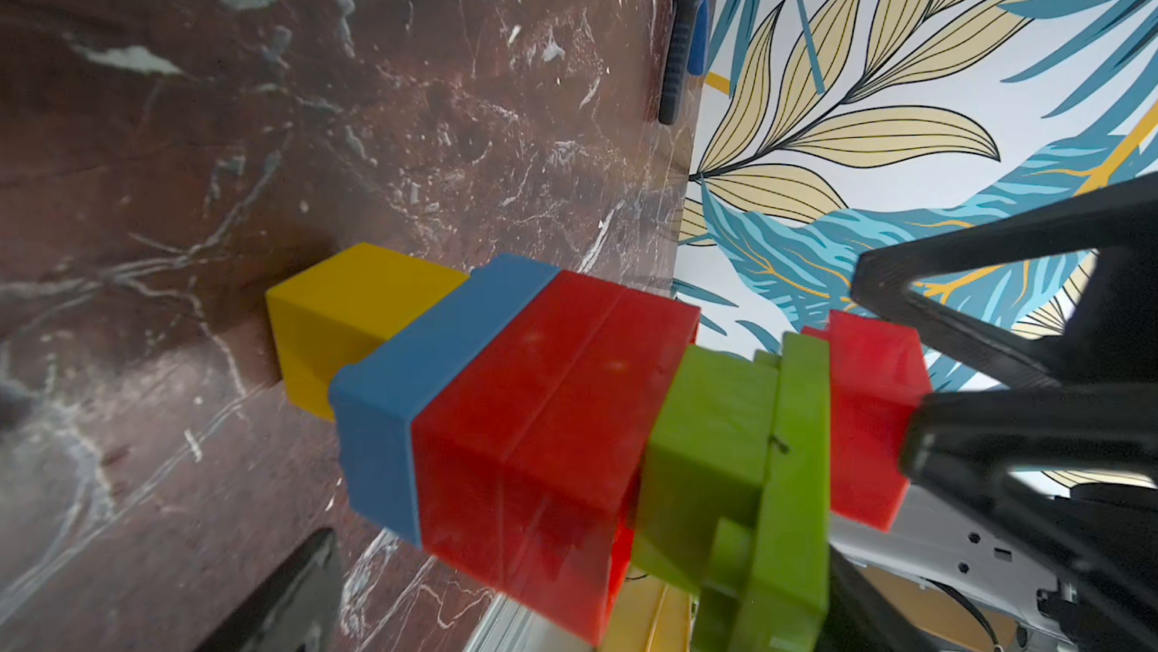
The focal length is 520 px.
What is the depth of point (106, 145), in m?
0.094
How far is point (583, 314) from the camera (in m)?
0.119
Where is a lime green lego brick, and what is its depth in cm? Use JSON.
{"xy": [711, 432], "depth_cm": 9.0}
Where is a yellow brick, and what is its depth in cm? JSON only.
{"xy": [356, 297], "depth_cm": 12.5}
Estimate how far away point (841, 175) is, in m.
0.660
